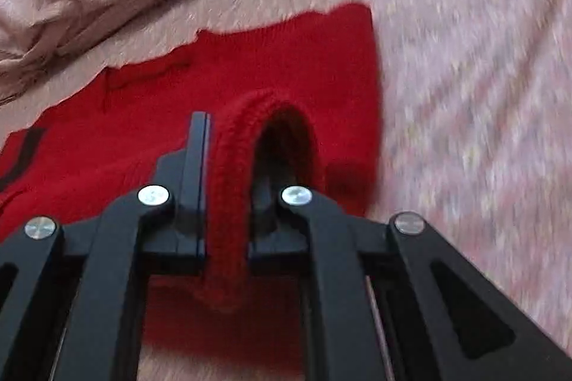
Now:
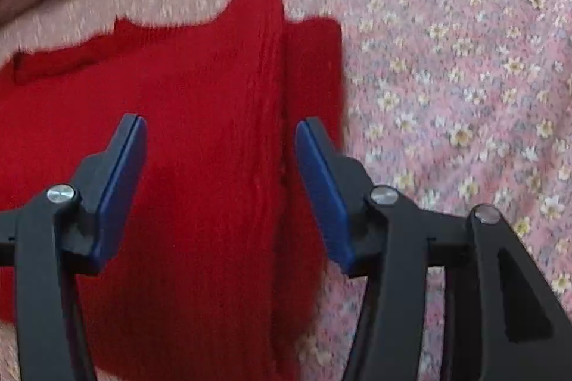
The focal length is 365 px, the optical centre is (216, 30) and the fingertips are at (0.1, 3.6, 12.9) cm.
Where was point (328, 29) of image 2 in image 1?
[363, 11]
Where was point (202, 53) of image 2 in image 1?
[275, 51]
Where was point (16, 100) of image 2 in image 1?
[108, 109]
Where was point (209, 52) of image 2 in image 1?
[281, 49]
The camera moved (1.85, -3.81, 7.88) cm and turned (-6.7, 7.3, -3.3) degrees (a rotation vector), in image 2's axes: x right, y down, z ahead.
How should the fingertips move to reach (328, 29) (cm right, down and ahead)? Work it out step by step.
Same point in image 1: (363, 11)
Lens distortion: small
With the camera's turn undone = (363, 11) rotated by (6.7, -7.3, 3.3) degrees = (315, -24)
Shift in y = -24 - 29 = -53 px
Pixels from centre = -24 - 30 = -54 px
Depth = (focal length × move down - pixels from centre × move ahead) / shift = (365 × (-3.81) - (-54) × 7.88) / (-53) = (-1390.65 - (-425.52)) / (-53) = -965.13 / (-53) = 18.2 cm
Right of the camera ≈ 5.8 cm
Down from the camera ≈ 0.0 cm
From the fingertips = (right, down, depth) - fingertips = (5.8, 0.0, 18.2) - (0.1, 3.6, 12.9) = (5.7, -3.6, 5.3) cm
Would the fingertips close on that exact spot? no
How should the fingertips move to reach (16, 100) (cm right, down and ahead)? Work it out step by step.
Same point in image 1: (108, 109)
Lens distortion: too large to triangulate
Estimated depth ≈ 29.4 cm
Right of the camera ≈ -18.3 cm
Down from the camera ≈ 6.4 cm
From the fingertips = (right, down, depth) - fingertips = (-18.3, 6.4, 29.4) - (0.1, 3.6, 12.9) = (-18.4, 2.8, 16.5) cm
Would the fingertips close on that exact spot? no
